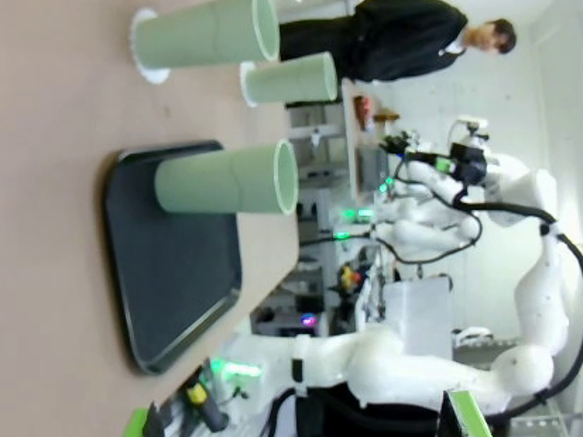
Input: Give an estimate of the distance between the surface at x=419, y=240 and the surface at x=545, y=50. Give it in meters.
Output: 3.454 meters
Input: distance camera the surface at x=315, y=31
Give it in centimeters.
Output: 254.8 centimeters
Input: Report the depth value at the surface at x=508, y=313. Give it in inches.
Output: 206.2 inches
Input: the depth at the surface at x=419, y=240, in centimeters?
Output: 249.7 centimeters
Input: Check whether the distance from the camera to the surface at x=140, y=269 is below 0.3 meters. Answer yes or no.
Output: No
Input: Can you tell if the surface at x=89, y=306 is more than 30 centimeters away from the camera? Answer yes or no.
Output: Yes
